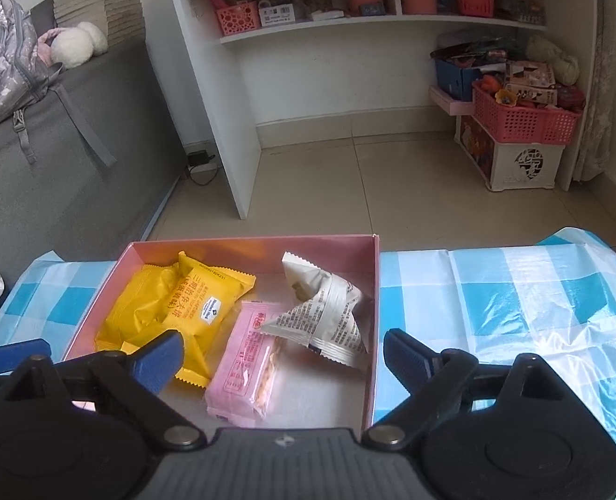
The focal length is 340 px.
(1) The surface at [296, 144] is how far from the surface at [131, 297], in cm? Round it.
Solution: Approx. 102 centimetres
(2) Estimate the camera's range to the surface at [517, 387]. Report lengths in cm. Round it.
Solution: Approx. 7 centimetres
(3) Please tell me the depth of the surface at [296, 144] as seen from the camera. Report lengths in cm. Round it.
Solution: Approx. 121 centimetres
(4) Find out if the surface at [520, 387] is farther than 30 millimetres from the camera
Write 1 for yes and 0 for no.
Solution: 1
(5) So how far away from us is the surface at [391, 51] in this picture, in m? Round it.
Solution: Approx. 0.98 metres
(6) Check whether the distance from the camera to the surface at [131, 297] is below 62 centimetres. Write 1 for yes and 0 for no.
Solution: 1
